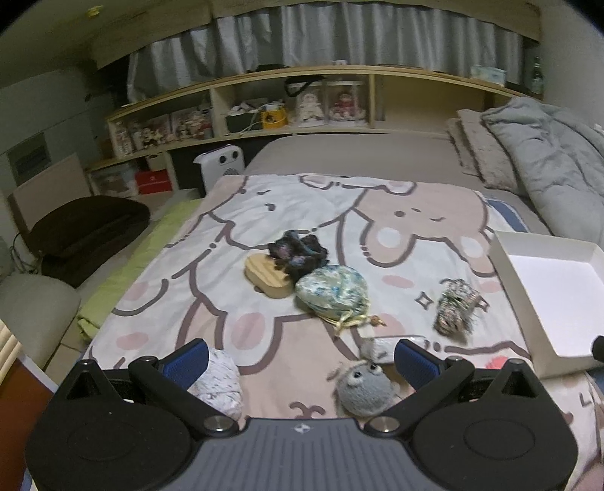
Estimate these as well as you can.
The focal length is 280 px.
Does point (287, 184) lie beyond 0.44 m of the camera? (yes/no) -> yes
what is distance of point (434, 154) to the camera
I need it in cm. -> about 89.3 cm
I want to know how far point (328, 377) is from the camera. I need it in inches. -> about 11.4 in
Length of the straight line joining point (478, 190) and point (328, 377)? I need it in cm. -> about 75.1 cm
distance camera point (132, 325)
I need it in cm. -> about 33.6 cm
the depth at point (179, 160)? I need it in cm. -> about 128.7 cm
